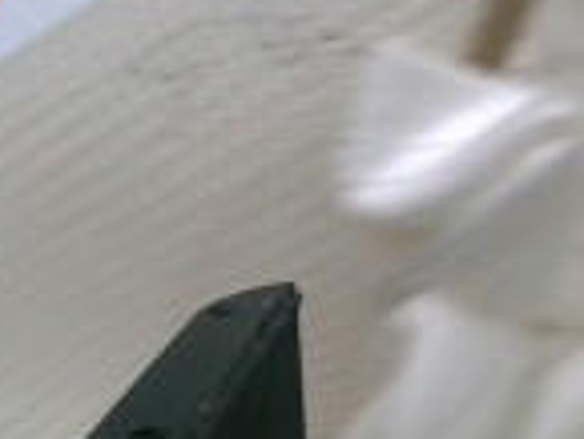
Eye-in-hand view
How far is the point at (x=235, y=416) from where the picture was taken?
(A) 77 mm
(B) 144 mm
A

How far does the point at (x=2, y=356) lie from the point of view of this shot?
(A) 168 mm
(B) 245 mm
B

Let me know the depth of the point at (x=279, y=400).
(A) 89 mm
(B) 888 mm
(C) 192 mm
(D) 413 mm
A

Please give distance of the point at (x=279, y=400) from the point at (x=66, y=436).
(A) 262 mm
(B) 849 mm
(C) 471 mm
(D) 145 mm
D

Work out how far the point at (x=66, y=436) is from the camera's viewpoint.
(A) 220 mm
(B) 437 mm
A

